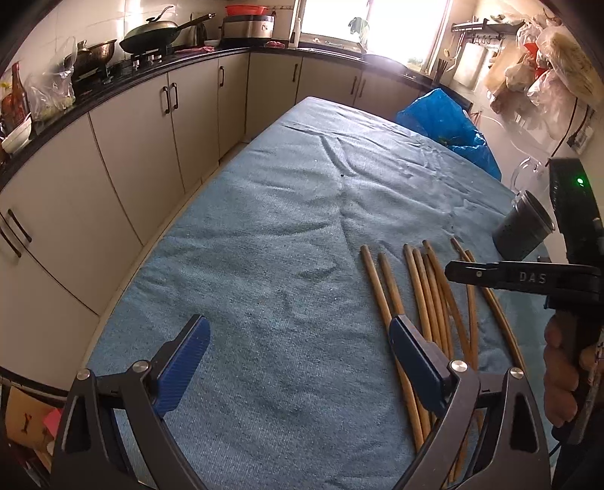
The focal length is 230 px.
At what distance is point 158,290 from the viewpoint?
0.516 feet

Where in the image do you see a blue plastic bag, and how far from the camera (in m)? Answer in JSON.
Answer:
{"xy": [449, 124], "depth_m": 0.628}

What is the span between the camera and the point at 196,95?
848mm

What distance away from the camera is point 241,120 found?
4.762 feet

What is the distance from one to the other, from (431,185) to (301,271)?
0.939 ft

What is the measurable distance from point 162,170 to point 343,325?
1061 mm

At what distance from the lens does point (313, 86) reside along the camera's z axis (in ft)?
3.92

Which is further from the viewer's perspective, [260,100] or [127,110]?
[260,100]

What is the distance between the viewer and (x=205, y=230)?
0.20 metres

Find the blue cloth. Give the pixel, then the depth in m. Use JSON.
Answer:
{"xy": [264, 225], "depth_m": 0.214}

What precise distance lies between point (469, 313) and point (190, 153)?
4.191ft

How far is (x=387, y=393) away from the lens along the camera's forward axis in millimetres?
141

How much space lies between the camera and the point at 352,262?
0.682ft

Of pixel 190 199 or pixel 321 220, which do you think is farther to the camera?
pixel 190 199

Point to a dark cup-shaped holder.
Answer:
(524, 230)

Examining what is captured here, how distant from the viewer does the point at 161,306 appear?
0.15 m

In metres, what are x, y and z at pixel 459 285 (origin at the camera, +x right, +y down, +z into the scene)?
(0.182, 0.038, 0.216)

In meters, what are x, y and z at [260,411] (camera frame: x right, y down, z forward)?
(-0.025, 0.103, 0.123)

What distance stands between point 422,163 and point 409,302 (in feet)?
1.02

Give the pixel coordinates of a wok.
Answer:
(150, 36)

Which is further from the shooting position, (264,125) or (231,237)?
(264,125)
